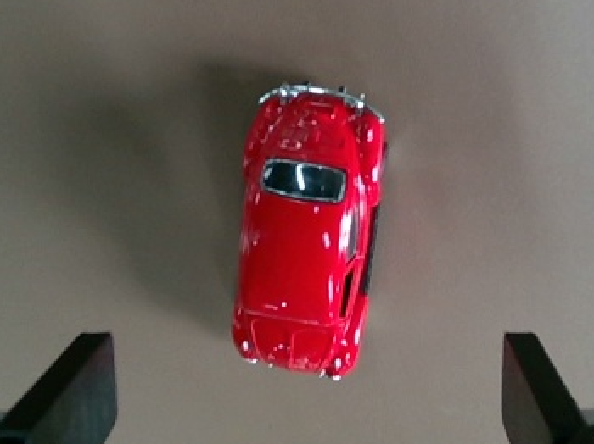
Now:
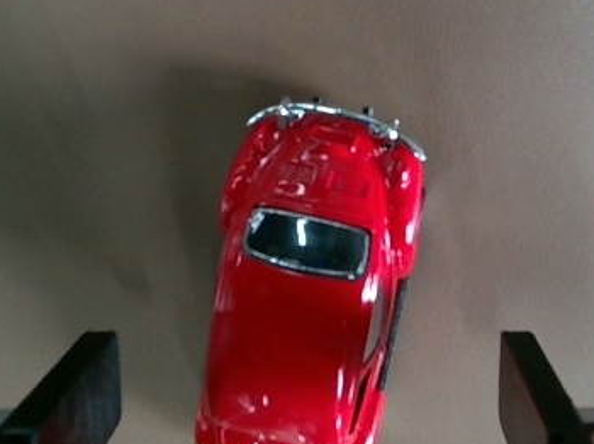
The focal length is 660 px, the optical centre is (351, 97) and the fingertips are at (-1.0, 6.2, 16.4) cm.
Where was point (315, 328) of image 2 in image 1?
[313, 239]
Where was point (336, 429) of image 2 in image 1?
[331, 314]
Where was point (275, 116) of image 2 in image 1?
[278, 96]
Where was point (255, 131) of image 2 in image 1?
[264, 107]
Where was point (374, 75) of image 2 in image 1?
[352, 59]
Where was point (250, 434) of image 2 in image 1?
[272, 319]
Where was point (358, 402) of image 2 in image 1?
[346, 292]
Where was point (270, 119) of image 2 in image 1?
[274, 98]
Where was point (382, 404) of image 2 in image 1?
[368, 307]
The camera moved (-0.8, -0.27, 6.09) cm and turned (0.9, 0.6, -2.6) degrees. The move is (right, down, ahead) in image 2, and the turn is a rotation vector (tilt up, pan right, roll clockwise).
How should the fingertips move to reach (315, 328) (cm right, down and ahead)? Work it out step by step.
Match in image 1: (313, 239)
Lens distortion: small
Without the rotation = (313, 239) rotated by (-0.9, -0.6, 2.6) degrees = (299, 248)
Disparity in y = 248 - 328 = -80 px
Pixels from centre = 248 - 97 = 151 px
Depth = (focal length * move down - pixels from centre * move ahead) / disparity = (660 * (-0.27) - 151 * 6.09) / (-80) = (-178.2 - 919.59) / (-80) = -1097.79 / (-80) = 13.7 cm
Right of the camera = (x - centre x) * depth / focal length = (315 - 351) * 13.7 / 660 = -0.7 cm
Down from the camera = (y - centre y) * depth / focal length = (328 - 97) * 13.7 / 660 = 4.8 cm
From the fingertips = (right, down, depth) - fingertips = (-0.7, 4.8, 13.7) - (-1.0, 6.2, 16.4) = (0.3, -1.4, -2.7) cm
Would the fingertips close on that exact spot? maybe
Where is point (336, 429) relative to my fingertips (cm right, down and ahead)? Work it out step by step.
Match in image 1: (331, 314)
Lens distortion: small
Without the rotation = (331, 314) rotated by (-0.9, -0.6, 2.6) degrees = (314, 324)
Disparity in y = 324 - 429 = -105 px
Pixels from centre = 324 - 97 = 227 px
Depth = (focal length * move down - pixels from centre * move ahead) / disparity = (660 * (-0.27) - 227 * 6.09) / (-105) = (-178.2 - 1382.43) / (-105) = -1560.63 / (-105) = 14.9 cm
Right of the camera = (x - centre x) * depth / focal length = (336 - 351) * 14.9 / 660 = -0.3 cm
Down from the camera = (y - centre y) * depth / focal length = (429 - 97) * 14.9 / 660 = 7.5 cm
From the fingertips = (right, down, depth) - fingertips = (-0.3, 7.5, 14.9) - (-1.0, 6.2, 16.4) = (0.7, 1.3, -1.5) cm
Would the fingertips close on that exact spot? maybe
